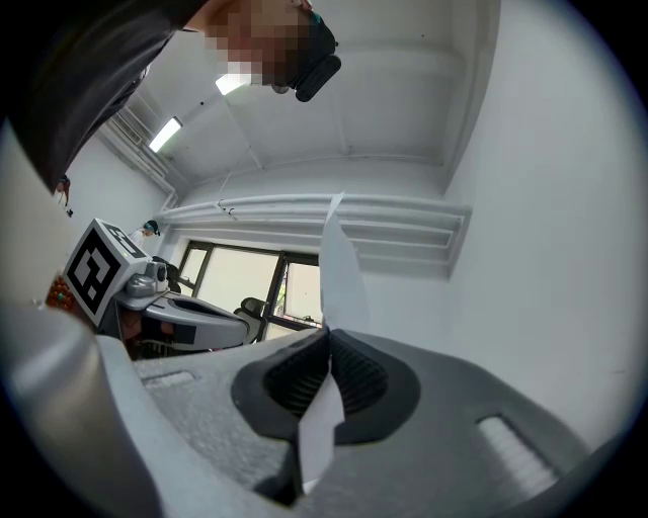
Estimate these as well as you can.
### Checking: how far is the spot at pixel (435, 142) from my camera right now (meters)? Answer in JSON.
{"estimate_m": 1.47}

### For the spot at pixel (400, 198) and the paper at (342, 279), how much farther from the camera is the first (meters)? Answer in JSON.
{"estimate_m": 0.94}

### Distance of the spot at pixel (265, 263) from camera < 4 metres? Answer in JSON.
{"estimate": true}

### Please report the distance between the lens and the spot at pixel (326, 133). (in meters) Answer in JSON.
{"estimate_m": 1.72}

